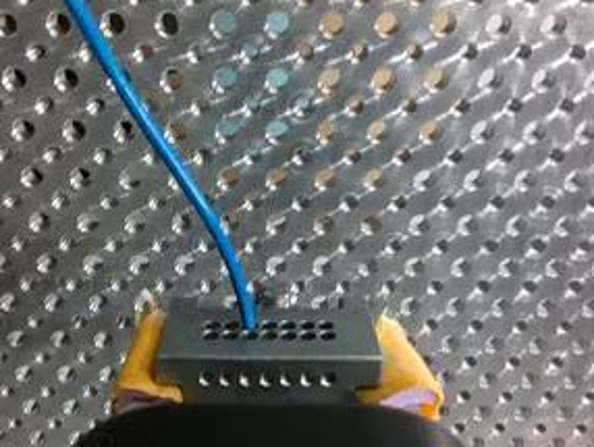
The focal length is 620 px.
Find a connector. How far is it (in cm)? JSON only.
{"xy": [268, 346], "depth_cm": 11.3}
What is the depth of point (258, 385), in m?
0.11
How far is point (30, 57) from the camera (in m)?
0.24
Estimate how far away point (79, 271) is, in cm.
27.7
